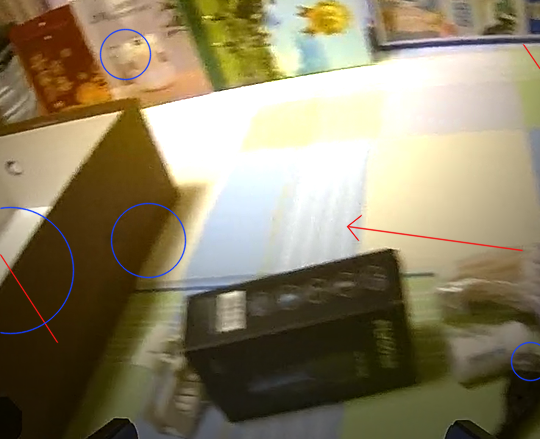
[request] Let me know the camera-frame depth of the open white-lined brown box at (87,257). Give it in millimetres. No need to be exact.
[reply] 407 millimeters.
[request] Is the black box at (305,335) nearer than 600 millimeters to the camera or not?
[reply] Yes
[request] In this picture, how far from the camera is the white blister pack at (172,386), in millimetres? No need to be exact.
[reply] Depth: 333 millimeters.
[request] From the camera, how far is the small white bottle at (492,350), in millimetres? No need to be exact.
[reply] Looks like 299 millimeters.
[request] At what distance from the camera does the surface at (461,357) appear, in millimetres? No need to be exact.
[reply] 302 millimeters, roughly.
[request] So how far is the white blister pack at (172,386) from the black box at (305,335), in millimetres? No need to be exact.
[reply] 101 millimeters or so.
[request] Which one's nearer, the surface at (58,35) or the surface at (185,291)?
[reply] The closer one is the surface at (185,291).
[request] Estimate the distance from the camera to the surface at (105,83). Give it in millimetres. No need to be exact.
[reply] It's 721 millimeters away.
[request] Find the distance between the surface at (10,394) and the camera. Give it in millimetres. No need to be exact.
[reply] Roughly 317 millimeters from the viewpoint.
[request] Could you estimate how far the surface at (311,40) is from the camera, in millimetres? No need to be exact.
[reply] Depth: 627 millimeters.
